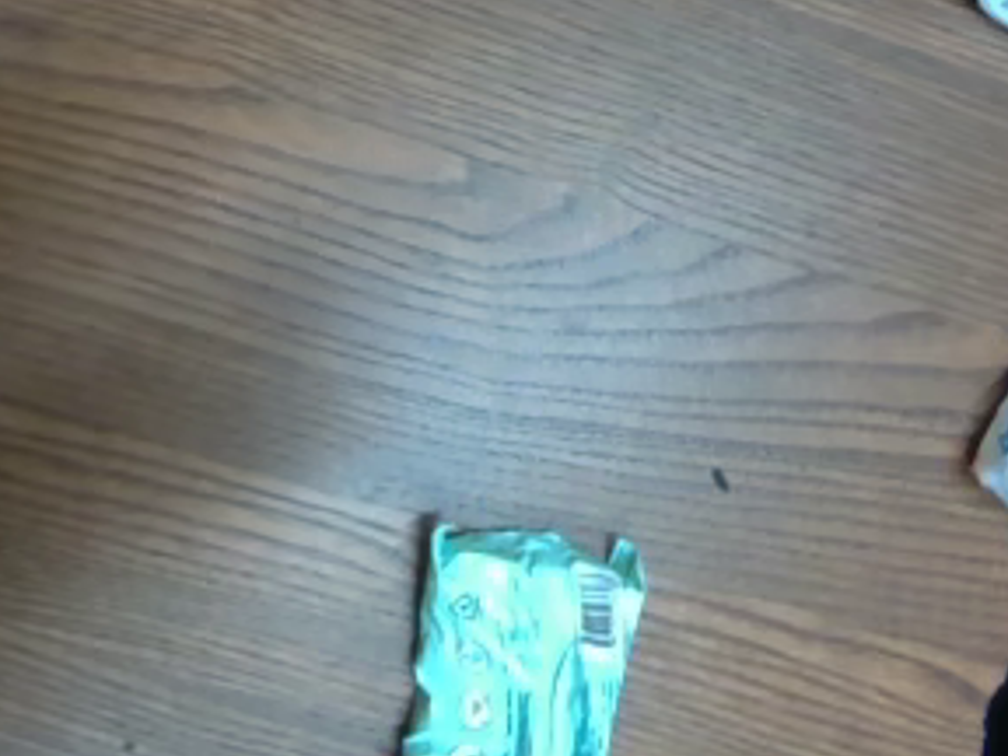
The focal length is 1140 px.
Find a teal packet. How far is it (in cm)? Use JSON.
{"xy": [526, 603], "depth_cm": 37.1}
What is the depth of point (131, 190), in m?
0.38
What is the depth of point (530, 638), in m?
0.37
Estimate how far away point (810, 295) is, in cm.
41.5
